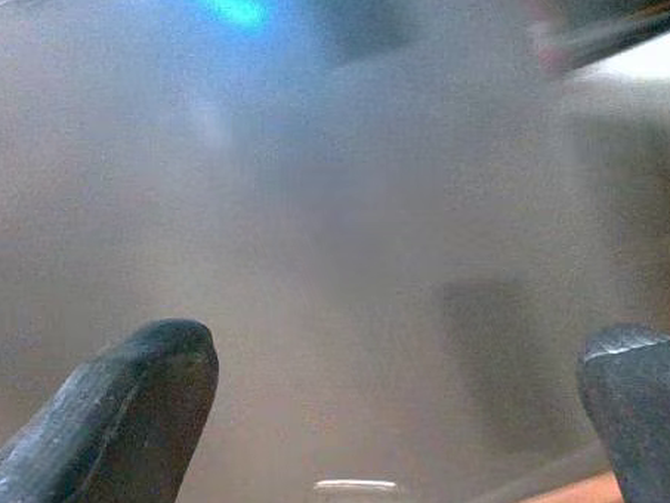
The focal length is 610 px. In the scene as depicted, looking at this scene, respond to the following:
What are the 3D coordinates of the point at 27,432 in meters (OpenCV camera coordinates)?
(-0.033, 0.020, 0.065)

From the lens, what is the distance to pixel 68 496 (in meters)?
0.059

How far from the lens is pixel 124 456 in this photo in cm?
6.8

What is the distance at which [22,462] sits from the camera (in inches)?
2.42

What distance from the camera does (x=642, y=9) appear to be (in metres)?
0.888

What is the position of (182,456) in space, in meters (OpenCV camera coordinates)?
(-0.022, 0.030, 0.086)

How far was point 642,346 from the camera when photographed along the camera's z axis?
84 millimetres

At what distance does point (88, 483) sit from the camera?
62mm

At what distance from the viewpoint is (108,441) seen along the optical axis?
66mm

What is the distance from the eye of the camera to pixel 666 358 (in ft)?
0.257

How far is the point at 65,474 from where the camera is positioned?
0.061 m

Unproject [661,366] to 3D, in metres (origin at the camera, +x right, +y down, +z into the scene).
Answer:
(0.043, 0.015, 0.078)
